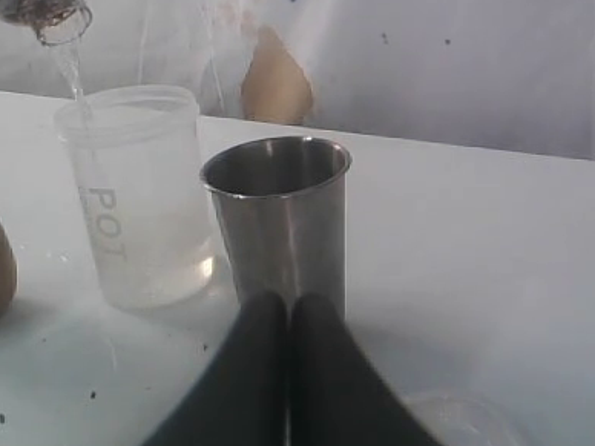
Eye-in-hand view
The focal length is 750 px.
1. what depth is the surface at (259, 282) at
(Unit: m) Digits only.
0.428
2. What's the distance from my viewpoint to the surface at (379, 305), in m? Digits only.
0.523
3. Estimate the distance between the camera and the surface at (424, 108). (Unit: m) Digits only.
0.863
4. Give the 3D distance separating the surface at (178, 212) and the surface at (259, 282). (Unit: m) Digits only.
0.125
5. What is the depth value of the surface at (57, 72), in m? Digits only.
1.132
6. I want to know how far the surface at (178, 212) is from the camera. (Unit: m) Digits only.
0.528
